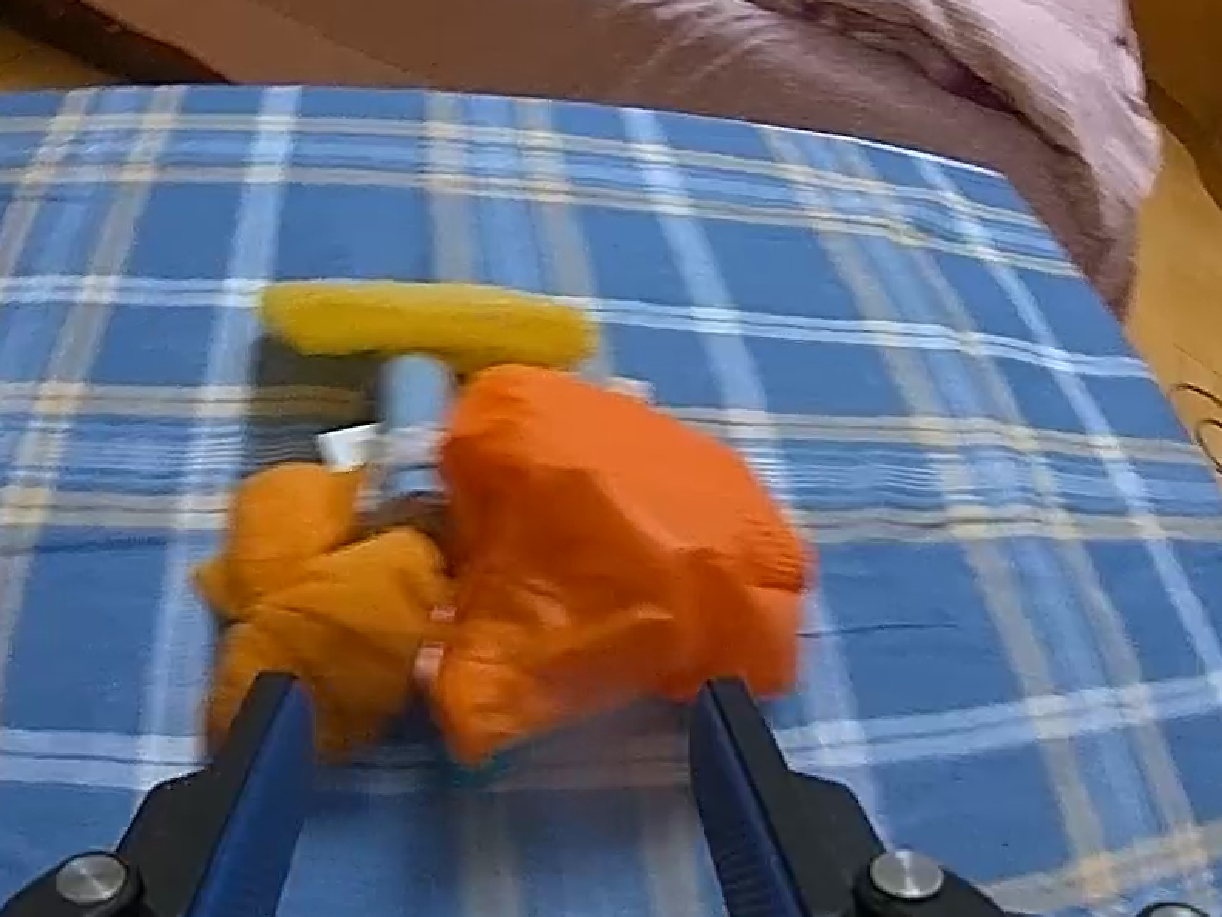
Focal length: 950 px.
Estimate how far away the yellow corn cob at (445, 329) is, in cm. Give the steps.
Actual size ≈ 8.6 cm
Edge pixels: (258, 305), (598, 349)
Size in pixels = sqrt((598 - 258)^2 + (349 - 305)^2) = 343 px
Distance = focal length * actual size / size in pixels = 950 * 8.6 / 343 = 23.8 cm
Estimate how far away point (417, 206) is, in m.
0.323
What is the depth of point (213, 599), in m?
0.210
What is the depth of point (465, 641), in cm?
17.5
